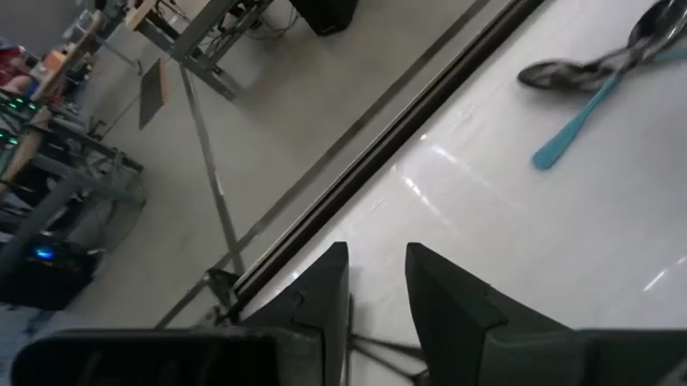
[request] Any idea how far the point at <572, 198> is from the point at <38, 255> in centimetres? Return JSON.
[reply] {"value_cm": 347}
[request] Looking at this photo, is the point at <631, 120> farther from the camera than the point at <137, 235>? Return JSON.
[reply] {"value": false}
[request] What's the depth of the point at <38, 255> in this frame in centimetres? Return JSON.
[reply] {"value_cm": 261}
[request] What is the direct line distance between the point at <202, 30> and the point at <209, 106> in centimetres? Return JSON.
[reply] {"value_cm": 68}
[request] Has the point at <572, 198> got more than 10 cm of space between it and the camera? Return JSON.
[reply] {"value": true}
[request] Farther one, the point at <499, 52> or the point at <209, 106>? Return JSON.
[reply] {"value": "point at <209, 106>"}
